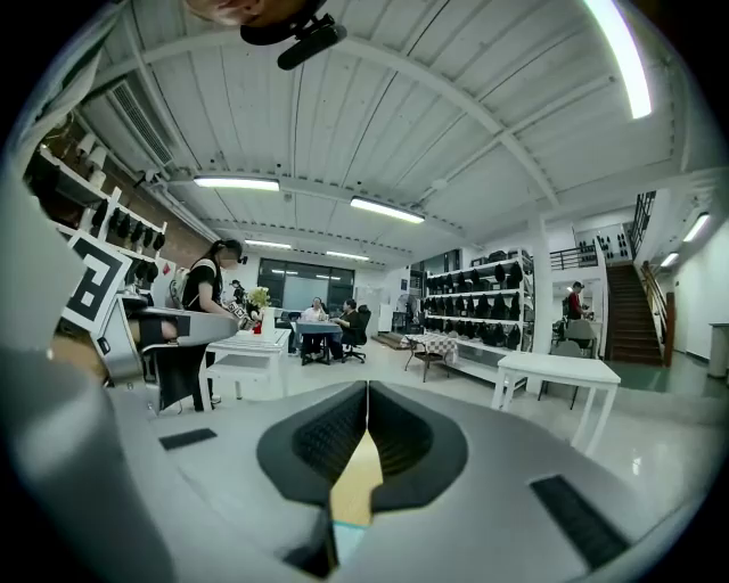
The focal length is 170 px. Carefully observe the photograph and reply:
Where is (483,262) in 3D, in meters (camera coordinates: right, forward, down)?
(1.938, 2.522, -0.586)

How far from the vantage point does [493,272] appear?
7.720 feet

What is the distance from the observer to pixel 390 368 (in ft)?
9.86

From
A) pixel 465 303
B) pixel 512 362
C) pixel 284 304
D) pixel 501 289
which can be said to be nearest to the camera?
pixel 512 362

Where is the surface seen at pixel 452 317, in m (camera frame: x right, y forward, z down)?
(1.544, 2.908, 0.352)

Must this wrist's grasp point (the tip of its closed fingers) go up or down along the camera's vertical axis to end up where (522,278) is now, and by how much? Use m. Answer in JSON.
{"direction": "up", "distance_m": 0.306}

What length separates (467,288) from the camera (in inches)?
106.03

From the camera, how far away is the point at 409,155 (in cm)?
171.2

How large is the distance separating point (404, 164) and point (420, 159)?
0.708ft

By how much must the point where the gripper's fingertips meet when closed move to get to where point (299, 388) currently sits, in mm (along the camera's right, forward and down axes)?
(-863, 1869, 1117)

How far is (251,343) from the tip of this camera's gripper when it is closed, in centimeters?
113.9

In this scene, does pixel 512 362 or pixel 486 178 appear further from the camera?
pixel 486 178

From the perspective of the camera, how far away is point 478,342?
244.6 centimetres

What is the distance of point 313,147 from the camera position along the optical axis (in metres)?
1.65

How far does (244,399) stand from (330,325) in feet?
5.37

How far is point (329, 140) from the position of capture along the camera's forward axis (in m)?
1.56

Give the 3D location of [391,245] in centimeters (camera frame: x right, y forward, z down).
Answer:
(68.2, 469.7, -146.9)

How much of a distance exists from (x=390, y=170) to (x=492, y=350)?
2901 millimetres

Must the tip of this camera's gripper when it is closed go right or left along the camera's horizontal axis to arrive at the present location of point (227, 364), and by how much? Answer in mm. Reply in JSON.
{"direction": "left", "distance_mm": 979}

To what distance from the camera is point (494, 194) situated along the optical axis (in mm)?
2058

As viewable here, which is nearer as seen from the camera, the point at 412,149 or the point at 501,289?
the point at 412,149

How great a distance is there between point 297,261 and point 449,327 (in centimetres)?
421.8

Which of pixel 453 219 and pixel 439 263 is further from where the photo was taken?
pixel 439 263

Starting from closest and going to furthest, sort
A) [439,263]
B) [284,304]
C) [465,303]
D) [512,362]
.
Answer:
[512,362], [465,303], [284,304], [439,263]

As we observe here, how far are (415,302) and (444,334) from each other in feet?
7.73

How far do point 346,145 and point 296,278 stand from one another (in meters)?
3.77

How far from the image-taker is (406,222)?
3384 mm
